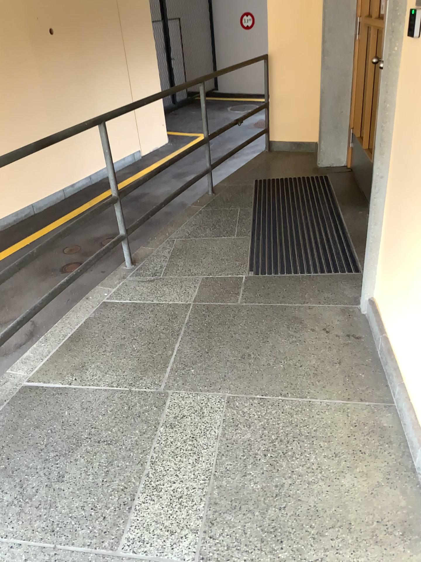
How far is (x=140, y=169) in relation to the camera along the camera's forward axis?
3057 mm

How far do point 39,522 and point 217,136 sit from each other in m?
3.32

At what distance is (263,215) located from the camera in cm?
353

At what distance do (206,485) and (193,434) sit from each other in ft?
0.74

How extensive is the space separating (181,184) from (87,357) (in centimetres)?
179

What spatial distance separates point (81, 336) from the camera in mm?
2441

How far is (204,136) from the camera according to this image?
3779 mm

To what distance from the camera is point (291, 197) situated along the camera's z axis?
3.80 meters

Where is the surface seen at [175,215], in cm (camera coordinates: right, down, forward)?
(-27, -47, 367)

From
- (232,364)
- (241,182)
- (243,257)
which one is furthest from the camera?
(241,182)

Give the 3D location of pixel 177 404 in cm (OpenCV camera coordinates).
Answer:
(-13, 53, 192)

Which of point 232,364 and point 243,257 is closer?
point 232,364

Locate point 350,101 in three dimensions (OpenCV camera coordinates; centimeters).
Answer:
(117, -144, 385)

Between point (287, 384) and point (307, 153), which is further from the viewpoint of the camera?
point (307, 153)

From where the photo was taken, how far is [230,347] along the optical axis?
7.27ft

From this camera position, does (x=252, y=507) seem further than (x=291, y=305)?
No

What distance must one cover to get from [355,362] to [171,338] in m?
0.88

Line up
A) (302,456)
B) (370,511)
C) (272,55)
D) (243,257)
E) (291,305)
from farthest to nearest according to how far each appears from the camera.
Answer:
(272,55), (243,257), (291,305), (302,456), (370,511)

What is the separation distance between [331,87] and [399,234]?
96.7 inches

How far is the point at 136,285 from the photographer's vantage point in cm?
282

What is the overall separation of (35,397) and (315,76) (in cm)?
388

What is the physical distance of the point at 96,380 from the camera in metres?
2.10

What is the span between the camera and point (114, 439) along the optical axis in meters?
1.78
